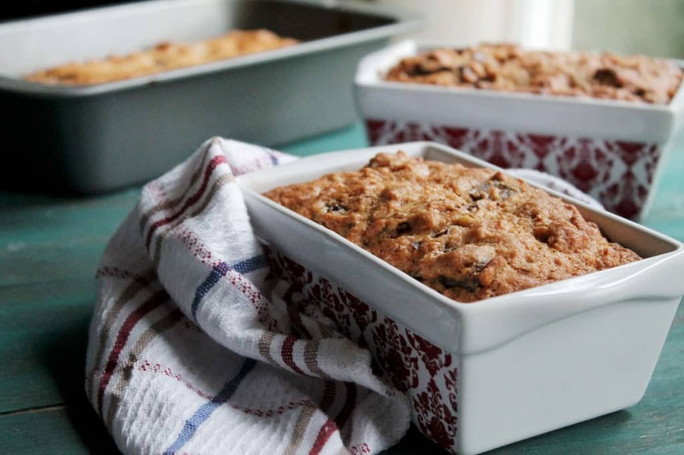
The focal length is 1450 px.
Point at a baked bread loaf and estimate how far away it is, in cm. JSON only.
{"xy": [456, 225], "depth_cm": 51.1}
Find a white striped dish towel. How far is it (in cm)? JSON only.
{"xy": [222, 333], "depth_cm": 52.0}
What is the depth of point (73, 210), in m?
0.72
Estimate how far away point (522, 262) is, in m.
0.48
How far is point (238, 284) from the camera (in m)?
0.53
